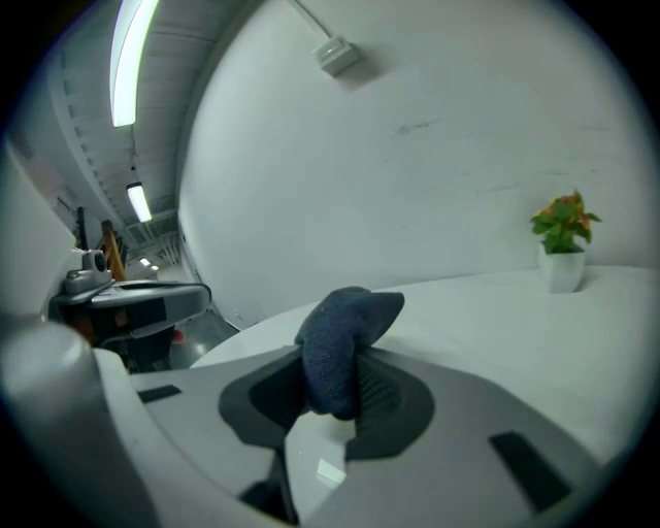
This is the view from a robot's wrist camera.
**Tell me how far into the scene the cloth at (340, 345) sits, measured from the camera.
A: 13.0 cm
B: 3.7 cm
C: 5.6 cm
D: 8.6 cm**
D: 8.6 cm

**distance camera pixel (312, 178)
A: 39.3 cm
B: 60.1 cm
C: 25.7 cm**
A: 39.3 cm

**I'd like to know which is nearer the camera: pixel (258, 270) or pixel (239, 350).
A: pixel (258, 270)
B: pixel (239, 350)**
B: pixel (239, 350)

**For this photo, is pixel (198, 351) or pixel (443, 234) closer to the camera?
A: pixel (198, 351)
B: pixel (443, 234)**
B: pixel (443, 234)

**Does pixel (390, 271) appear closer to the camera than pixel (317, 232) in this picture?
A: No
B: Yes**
B: Yes

